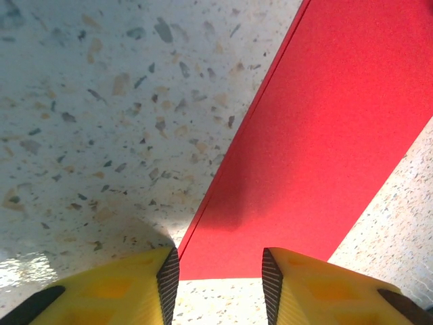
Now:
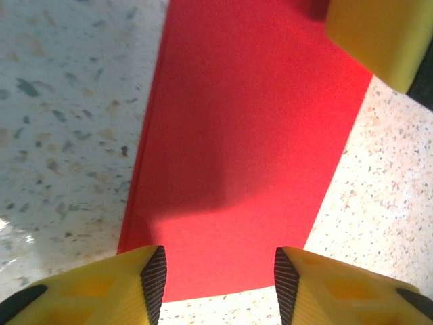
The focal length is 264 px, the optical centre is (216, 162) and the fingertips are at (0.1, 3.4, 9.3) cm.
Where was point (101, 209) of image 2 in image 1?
[190, 180]
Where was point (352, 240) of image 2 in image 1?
[378, 241]
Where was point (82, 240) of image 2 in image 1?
[163, 211]
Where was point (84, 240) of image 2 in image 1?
[164, 211]
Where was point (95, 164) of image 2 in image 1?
[200, 131]
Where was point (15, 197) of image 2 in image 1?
[116, 154]
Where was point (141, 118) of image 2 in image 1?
[257, 88]
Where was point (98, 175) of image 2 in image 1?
[199, 143]
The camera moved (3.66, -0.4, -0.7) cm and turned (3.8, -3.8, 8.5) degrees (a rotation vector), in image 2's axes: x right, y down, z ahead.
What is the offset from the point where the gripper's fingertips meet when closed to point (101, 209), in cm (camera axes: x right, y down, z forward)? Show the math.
Match in image 1: (190, 180)
Lens distortion: small
Corrected for the turn = (190, 180) rotated by (-3.8, 3.8, -8.5) degrees = (212, 200)
Disparity in x = 212 - 101 = 111 px
Pixels from centre = 212 - 216 = -4 px
Depth = (focal length * move right - pixels from centre * move ahead) / disparity = (264 * 3.66 - (-4) * (-0.7)) / 111 = (966.24 - 2.8) / 111 = 963.44 / 111 = 8.7 cm
Right of the camera = (x - centre x) * depth / focal length = (101 - 216) * 8.7 / 264 = -3.8 cm
Down from the camera = (y - centre y) * depth / focal length = (209 - 162) * 8.7 / 264 = 1.5 cm
Offset = (right, down, depth) - fingertips = (-3.8, 1.5, 8.7) - (0.1, 3.4, 9.3) = (-3.9, -1.9, -0.6) cm
Between the fingers? no
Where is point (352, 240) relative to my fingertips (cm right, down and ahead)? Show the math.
Match in image 1: (378, 241)
Lens distortion: small
Corrected for the turn = (378, 241) rotated by (-3.8, 3.8, -8.5) degrees = (419, 237)
Disparity in x = 419 - 352 = 67 px
Pixels from centre = 419 - 216 = 203 px
Depth = (focal length * move right - pixels from centre * move ahead) / disparity = (264 * 3.66 - 203 * (-0.7)) / 67 = (966.24 - (-142.1)) / 67 = 1108.34 / 67 = 16.5 cm
Right of the camera = (x - centre x) * depth / focal length = (352 - 216) * 16.5 / 264 = 8.5 cm
Down from the camera = (y - centre y) * depth / focal length = (240 - 162) * 16.5 / 264 = 4.9 cm
Offset = (right, down, depth) - fingertips = (8.5, 4.9, 16.5) - (0.1, 3.4, 9.3) = (8.4, 1.5, 7.2) cm
Between the fingers? no
